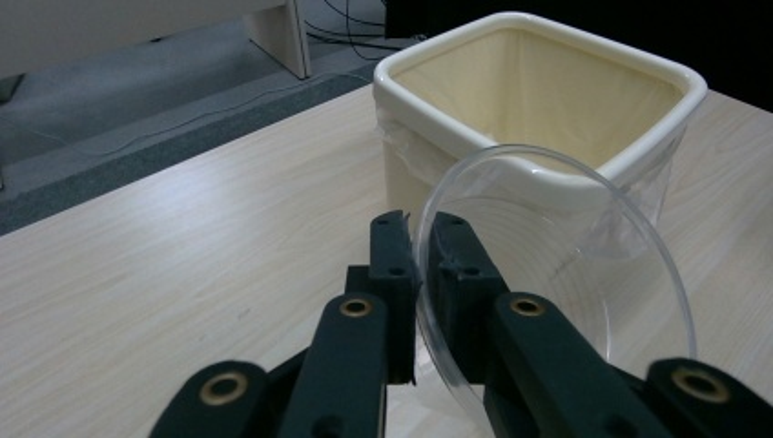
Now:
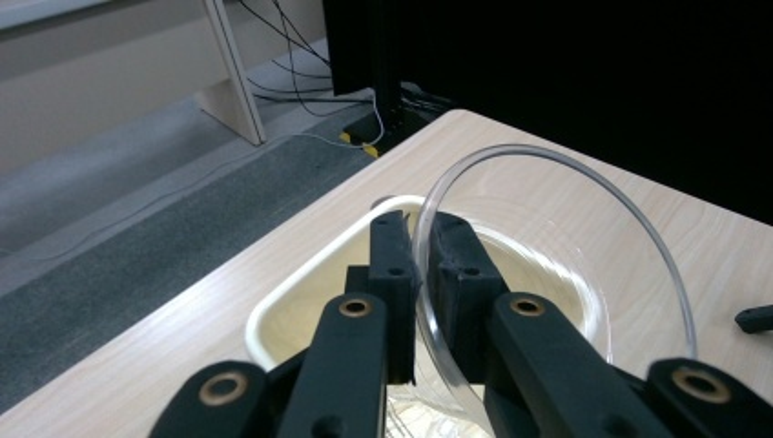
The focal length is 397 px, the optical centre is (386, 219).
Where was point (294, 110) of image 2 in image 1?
[342, 51]
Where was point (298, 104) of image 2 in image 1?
[347, 46]
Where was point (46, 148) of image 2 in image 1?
[107, 45]
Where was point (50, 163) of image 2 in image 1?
[102, 71]
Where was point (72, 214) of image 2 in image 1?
[120, 119]
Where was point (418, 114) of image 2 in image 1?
hidden
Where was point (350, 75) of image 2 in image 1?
[404, 19]
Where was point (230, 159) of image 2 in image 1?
[274, 88]
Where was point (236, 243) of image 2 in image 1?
hidden
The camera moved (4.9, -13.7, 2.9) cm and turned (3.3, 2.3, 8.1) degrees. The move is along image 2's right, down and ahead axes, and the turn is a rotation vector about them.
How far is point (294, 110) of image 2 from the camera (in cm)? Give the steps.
Same point in image 1: (342, 51)
Lens distortion: small
Corrected for the turn = (342, 51) rotated by (-3.3, -2.3, -8.1) degrees = (306, 85)
Parallax in y = 85 - 110 = -25 px
Pixels from centre = 85 - 219 = -134 px
Depth = (focal length · move down - pixels from centre · move ahead) / parallax = (397 · (-13.7) - (-134) · 2.9) / (-25) = (-5438.9 - (-388.6)) / (-25) = -5050.3 / (-25) = 202.0 cm
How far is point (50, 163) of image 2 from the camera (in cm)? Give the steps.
Same point in image 1: (102, 71)
Lens distortion: small
Corrected for the turn = (102, 71) rotated by (-3.3, -2.3, -8.1) degrees = (65, 135)
Parallax in y = 135 - 163 = -28 px
Pixels from centre = 135 - 219 = -84 px
Depth = (focal length · move down - pixels from centre · move ahead) / parallax = (397 · (-13.7) - (-84) · 2.9) / (-28) = (-5438.9 - (-243.6)) / (-28) = -5195.3 / (-28) = 185.5 cm
